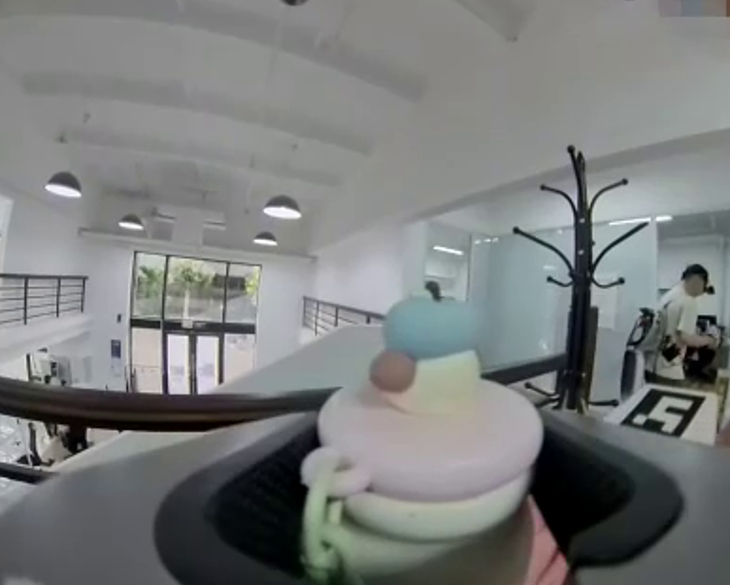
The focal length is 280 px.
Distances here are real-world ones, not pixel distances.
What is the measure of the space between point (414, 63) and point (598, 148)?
220.9 cm

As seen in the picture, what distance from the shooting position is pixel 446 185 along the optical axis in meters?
2.507

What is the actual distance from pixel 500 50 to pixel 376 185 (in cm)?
237.7

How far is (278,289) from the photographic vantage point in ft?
22.569

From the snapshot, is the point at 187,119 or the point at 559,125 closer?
the point at 559,125

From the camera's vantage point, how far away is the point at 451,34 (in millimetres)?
1968

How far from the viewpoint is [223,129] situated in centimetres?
376.8

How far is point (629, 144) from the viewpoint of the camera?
1.012 meters

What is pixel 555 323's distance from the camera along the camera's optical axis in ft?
10.439

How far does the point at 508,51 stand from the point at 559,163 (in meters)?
1.294

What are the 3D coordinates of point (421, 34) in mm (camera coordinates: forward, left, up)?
(2049, -425, 2417)

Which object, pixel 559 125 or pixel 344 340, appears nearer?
pixel 559 125

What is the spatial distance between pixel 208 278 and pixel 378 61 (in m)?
5.900

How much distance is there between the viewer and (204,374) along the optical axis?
6.715 m

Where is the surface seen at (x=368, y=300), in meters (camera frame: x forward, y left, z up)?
(4.462, -0.055, -0.133)

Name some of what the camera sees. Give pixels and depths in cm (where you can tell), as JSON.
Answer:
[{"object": "coat rack", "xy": [574, 272], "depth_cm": 65.6}, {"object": "cup", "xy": [431, 440]}]

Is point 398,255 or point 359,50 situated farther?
point 398,255

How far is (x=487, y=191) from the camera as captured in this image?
6.742 feet
